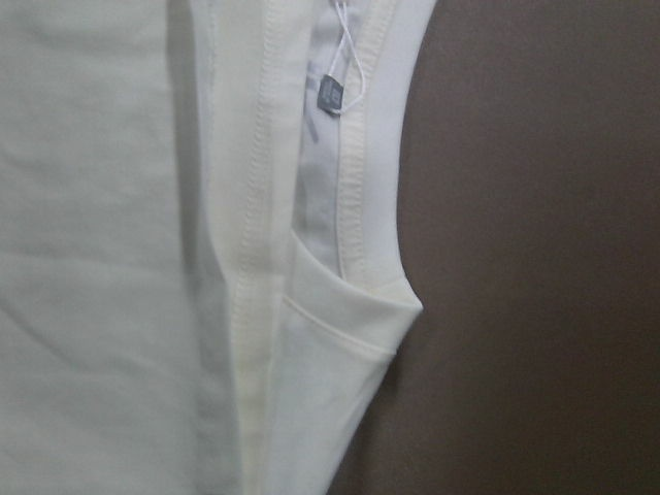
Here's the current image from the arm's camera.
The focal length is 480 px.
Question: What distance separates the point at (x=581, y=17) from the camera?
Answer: 22.9 centimeters

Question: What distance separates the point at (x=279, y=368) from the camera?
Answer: 19.7 centimeters

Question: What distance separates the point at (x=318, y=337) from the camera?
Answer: 20.0 centimeters

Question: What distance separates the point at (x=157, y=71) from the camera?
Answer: 19.4 centimeters

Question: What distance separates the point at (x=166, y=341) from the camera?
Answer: 19.1 centimeters

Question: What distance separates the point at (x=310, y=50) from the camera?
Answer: 20.5 centimeters

